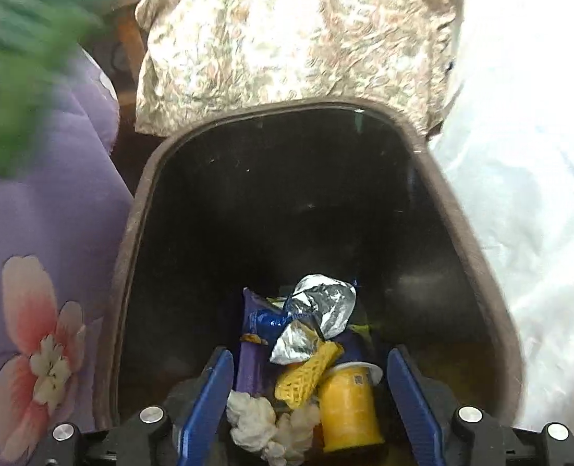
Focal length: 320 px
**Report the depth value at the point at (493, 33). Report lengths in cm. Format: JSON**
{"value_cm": 20.5}

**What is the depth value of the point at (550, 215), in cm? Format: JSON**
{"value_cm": 18.1}

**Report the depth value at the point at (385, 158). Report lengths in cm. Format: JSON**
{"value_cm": 25.6}

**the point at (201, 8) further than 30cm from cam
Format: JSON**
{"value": true}

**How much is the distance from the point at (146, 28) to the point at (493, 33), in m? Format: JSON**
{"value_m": 0.576}

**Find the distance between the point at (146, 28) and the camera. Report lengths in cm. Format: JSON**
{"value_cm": 48.8}

